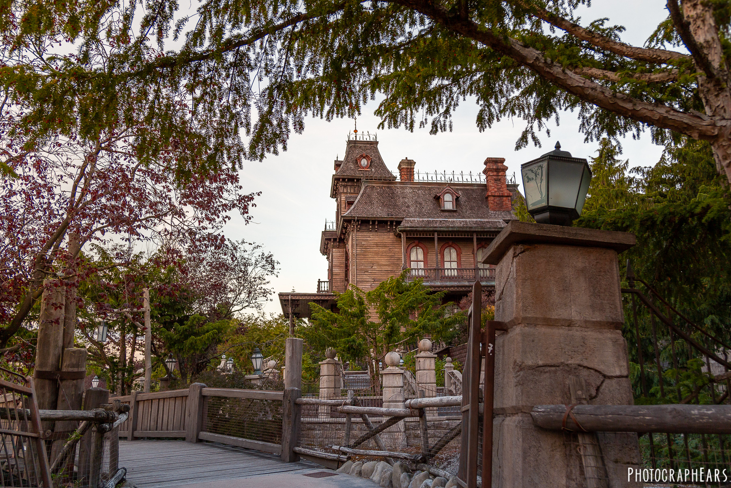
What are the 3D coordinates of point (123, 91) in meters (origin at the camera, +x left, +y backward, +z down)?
(1.78, -3.92, -1.12)

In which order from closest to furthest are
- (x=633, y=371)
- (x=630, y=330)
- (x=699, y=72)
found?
(x=699, y=72), (x=630, y=330), (x=633, y=371)

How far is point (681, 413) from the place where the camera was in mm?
2283

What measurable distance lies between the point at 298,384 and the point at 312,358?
51.9 feet

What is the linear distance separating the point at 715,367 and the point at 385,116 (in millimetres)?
11866

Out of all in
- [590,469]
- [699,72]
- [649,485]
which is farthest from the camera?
[699,72]

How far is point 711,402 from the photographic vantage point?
151 inches

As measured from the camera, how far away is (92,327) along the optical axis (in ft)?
69.1

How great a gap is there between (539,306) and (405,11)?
2.56 metres

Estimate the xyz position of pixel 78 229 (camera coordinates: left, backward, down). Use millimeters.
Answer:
(3683, -6809, -187)

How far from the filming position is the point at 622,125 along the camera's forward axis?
5804 mm

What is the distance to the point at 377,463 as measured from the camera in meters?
6.47

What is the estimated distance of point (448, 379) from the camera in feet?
51.0

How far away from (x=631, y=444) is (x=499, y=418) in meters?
0.71

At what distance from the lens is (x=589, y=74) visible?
4764mm

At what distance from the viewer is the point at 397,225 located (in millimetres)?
30878

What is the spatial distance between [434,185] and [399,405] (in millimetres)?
23158

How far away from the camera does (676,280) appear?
505cm

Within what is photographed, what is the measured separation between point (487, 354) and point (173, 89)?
303cm

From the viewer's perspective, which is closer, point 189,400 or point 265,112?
point 265,112

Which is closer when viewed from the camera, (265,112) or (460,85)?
(265,112)

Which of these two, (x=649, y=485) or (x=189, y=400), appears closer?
(x=649, y=485)

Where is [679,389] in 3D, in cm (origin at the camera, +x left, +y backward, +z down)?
(-220, -375, 102)
